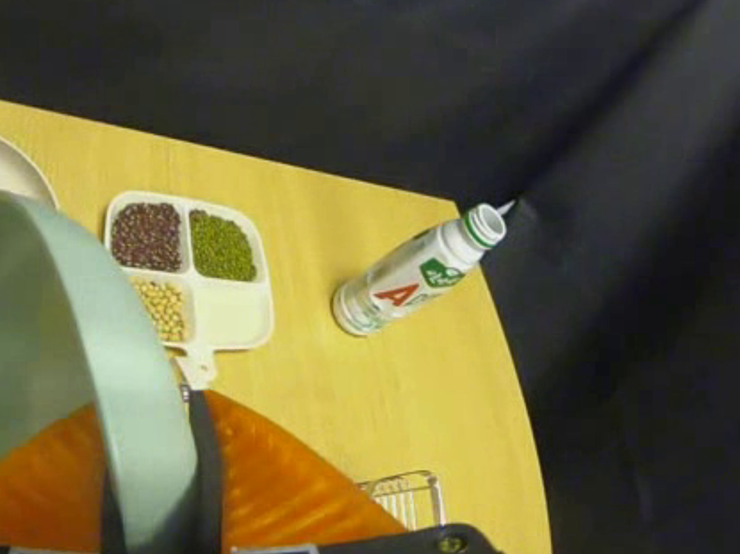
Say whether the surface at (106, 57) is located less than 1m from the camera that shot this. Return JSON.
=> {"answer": true}
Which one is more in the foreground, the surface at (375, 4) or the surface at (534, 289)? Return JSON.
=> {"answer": "surface at (375, 4)"}
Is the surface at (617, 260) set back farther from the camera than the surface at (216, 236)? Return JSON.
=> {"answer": true}
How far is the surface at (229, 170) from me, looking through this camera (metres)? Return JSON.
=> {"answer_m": 0.609}
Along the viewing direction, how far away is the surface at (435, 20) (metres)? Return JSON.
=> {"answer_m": 0.653}
